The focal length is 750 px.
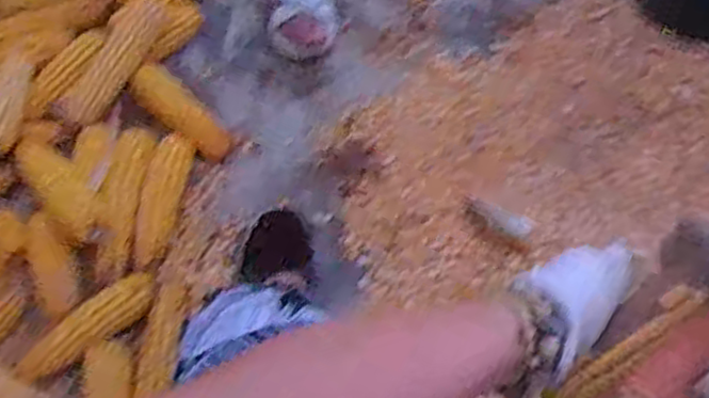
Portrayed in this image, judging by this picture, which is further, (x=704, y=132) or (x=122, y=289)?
(x=704, y=132)

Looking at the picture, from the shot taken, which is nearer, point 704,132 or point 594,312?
point 594,312

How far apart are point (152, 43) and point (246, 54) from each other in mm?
134

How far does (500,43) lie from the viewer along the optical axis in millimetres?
1085

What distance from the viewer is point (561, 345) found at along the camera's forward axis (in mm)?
447

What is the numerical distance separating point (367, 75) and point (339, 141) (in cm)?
12.4

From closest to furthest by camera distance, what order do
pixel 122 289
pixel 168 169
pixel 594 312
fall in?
pixel 594 312, pixel 122 289, pixel 168 169

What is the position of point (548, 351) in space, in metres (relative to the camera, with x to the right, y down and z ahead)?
(0.116, 0.091, 0.448)

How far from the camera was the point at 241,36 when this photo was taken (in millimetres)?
1102

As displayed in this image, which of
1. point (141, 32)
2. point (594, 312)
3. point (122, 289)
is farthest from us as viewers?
point (141, 32)

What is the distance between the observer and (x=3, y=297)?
88.6cm

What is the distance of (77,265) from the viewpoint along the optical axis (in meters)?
0.894

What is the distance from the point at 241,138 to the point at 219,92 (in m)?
0.088

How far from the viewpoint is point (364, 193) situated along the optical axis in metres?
0.951

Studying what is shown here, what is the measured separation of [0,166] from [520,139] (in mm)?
688

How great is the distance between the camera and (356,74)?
1.073m

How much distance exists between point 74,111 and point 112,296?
268 mm

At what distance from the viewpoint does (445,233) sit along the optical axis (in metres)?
0.914

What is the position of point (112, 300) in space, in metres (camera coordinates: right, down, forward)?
(-0.280, 0.117, 0.869)

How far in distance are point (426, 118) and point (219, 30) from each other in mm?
345

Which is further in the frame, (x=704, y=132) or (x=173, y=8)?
(x=173, y=8)

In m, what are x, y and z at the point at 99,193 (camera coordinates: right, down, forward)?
(-0.312, -0.007, 0.919)

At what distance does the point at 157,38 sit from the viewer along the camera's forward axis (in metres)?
1.083
